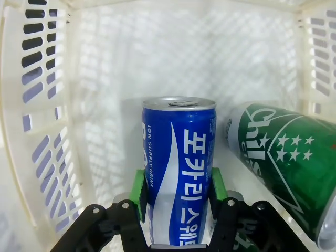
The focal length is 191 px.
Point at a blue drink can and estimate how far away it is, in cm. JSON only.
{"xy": [178, 152], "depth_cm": 11.0}
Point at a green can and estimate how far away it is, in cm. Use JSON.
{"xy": [286, 157], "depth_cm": 7.5}
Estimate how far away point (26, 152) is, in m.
0.095
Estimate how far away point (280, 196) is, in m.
0.079
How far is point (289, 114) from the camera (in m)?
0.097
